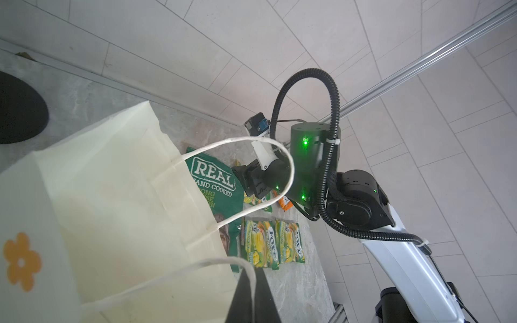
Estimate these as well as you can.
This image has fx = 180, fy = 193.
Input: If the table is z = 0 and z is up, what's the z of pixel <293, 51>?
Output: Roughly 29.6cm.
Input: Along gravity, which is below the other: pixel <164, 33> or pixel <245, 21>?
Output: Pixel <164, 33>.
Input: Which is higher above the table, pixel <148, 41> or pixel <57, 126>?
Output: Pixel <148, 41>.
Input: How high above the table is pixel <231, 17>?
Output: Roughly 25.2cm.
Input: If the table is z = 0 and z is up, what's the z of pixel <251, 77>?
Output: Roughly 17.4cm.
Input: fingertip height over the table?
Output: Roughly 31.8cm.
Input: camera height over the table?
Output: Roughly 39.5cm.
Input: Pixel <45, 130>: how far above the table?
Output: Roughly 0.0cm.
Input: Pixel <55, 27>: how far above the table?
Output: Roughly 5.4cm.
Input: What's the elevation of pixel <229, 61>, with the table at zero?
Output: Roughly 17.6cm.
